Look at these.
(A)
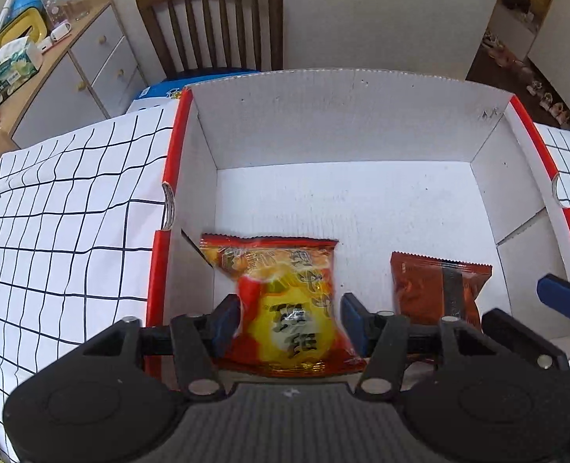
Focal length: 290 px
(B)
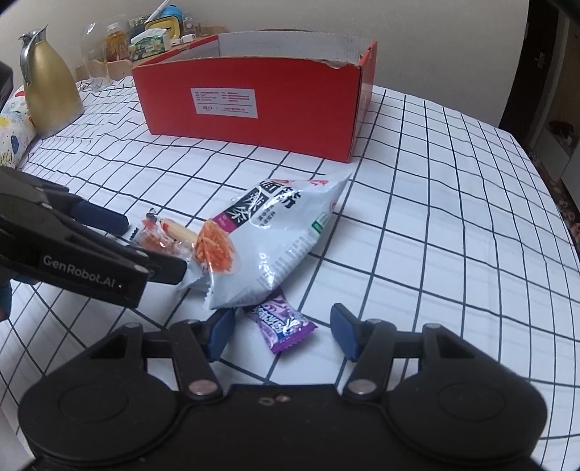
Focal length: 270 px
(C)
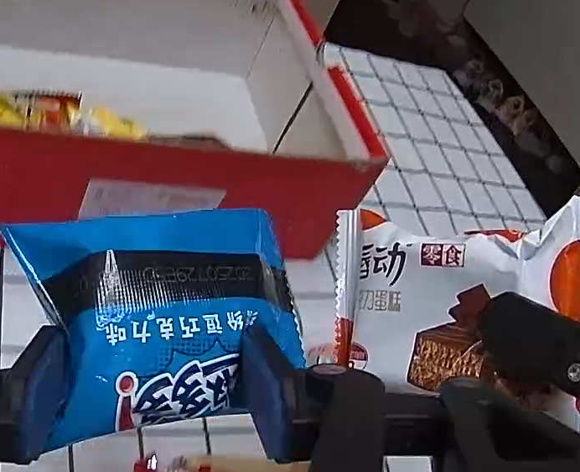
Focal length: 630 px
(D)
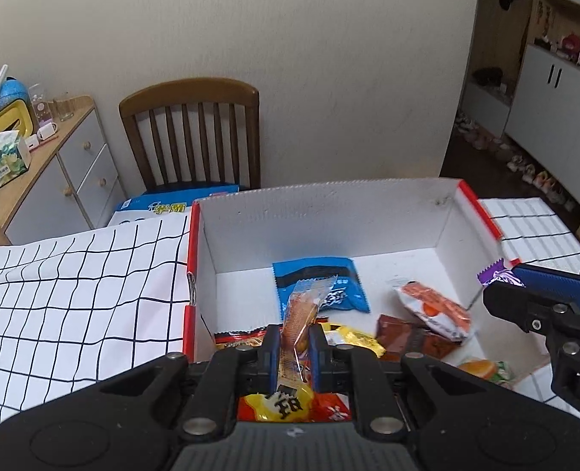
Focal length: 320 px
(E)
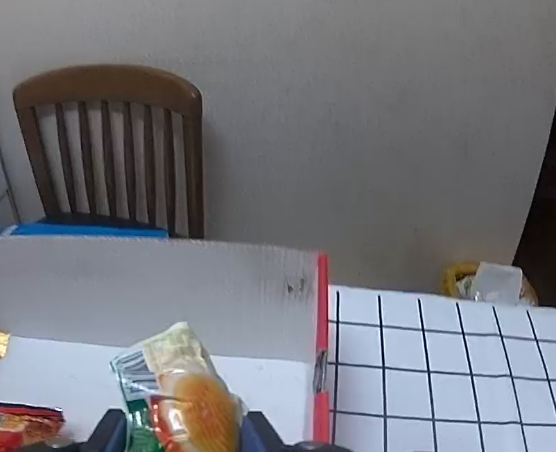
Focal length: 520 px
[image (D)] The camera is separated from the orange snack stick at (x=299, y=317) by 14.8 centimeters.
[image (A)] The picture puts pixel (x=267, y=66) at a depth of 82.2 centimeters.
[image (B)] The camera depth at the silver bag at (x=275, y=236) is 17.1 centimeters.
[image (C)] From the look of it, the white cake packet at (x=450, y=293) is 19.7 centimeters from the camera.
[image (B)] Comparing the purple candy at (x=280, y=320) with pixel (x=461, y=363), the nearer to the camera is pixel (x=461, y=363).
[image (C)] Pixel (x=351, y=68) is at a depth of 66.3 centimeters.
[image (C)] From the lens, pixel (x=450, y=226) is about 55.9 centimeters away.
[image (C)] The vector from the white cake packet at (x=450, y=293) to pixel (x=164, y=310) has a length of 9.5 centimeters.
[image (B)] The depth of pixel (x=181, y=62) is 22.0 centimeters.
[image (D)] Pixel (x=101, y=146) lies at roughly 86.5 centimeters from the camera.
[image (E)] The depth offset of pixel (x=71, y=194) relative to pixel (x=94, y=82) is 17.0 centimeters.
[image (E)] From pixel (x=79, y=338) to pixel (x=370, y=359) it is 23.8 centimeters.
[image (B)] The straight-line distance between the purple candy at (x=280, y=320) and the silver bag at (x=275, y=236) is 5.3 centimeters.
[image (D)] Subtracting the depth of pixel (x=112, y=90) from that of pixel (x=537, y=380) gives -56.8 centimeters.
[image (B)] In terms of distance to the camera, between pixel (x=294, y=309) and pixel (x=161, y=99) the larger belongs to pixel (x=161, y=99).
